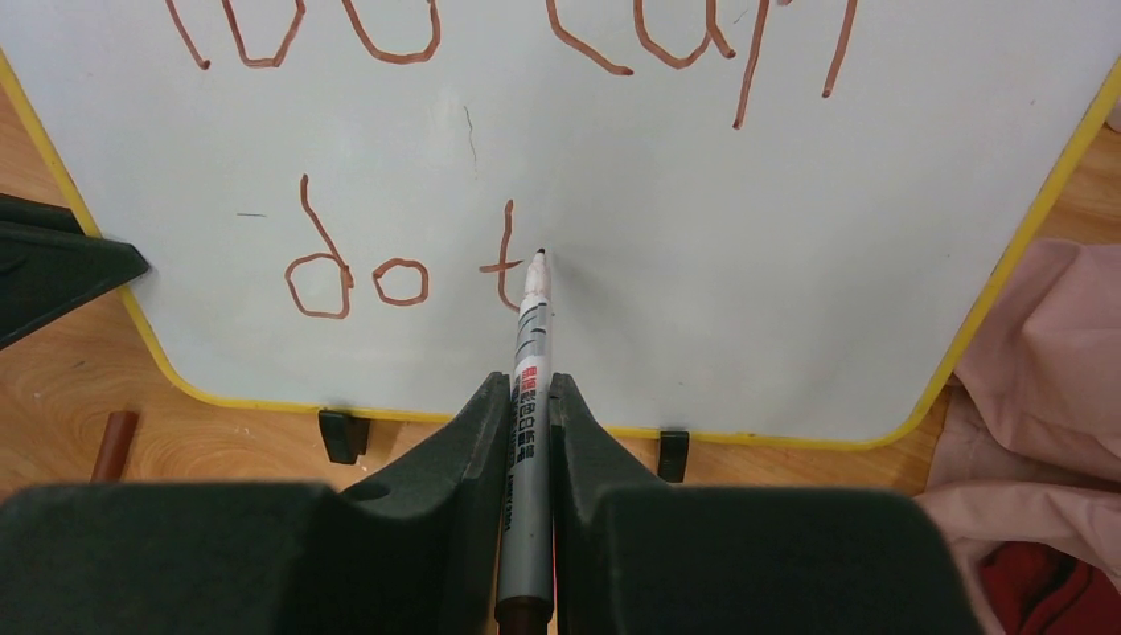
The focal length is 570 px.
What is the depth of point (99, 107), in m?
0.194
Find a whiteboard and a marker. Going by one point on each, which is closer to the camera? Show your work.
Whiteboard: at (776, 238), depth ≈ 20.1 cm
Marker: at (524, 609), depth ≈ 8.6 cm
Depths: 8.6 < 20.1
Closer: marker
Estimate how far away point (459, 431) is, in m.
0.104
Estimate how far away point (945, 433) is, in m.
0.283
